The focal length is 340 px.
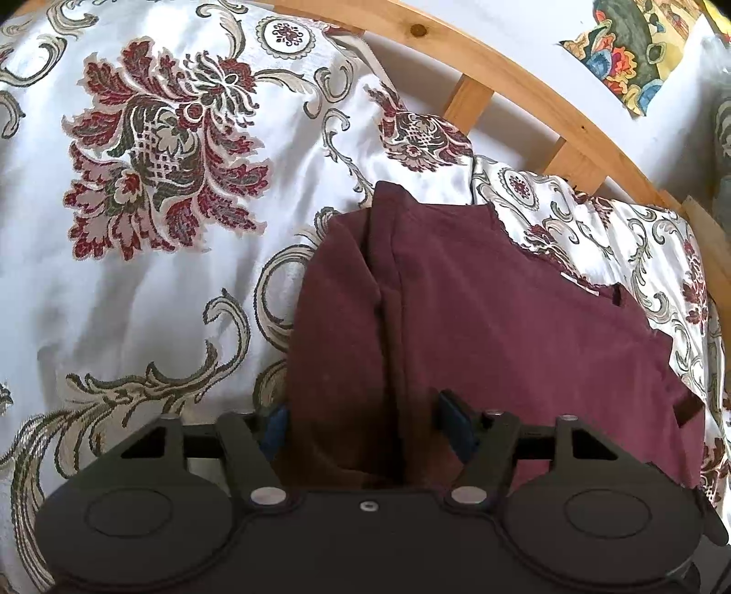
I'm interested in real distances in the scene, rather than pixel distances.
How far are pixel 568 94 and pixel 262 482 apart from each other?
24.99 inches

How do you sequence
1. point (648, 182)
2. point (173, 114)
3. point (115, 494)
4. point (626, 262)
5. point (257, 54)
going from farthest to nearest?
point (648, 182) → point (626, 262) → point (257, 54) → point (173, 114) → point (115, 494)

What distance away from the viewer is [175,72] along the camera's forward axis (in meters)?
0.16

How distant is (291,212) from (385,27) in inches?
11.70

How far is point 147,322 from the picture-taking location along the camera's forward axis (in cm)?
14.0

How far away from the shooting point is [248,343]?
16.8 centimetres

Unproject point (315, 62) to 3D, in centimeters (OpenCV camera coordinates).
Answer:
(-5.3, -24.7, 26.6)

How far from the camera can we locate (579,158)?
0.43 meters

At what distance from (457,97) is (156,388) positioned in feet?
1.50

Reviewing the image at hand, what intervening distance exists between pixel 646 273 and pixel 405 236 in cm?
40.1

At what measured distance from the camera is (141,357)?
132 mm

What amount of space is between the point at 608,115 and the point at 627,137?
0.07m

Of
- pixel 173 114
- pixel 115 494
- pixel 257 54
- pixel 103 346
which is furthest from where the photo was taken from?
pixel 257 54

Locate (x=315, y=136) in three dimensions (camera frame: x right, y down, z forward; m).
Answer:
(-0.047, -0.155, 0.266)

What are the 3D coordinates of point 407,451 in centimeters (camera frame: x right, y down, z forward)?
(1.6, 5.8, 14.0)

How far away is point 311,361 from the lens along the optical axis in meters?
0.16

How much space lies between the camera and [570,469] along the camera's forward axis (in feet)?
0.20

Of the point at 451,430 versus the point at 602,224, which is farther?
the point at 602,224

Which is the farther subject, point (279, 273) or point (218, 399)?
point (279, 273)

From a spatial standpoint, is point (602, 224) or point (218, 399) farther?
point (602, 224)

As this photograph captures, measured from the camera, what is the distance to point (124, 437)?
0.361ft

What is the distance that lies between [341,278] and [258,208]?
8.2 centimetres

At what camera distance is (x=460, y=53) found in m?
0.33
